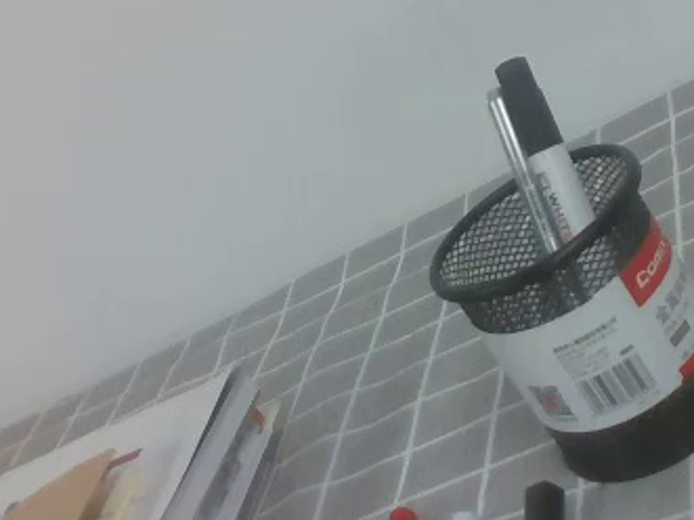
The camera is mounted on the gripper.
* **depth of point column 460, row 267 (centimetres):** 48
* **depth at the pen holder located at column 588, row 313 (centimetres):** 44
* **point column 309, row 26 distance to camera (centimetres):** 80
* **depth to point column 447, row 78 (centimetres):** 80
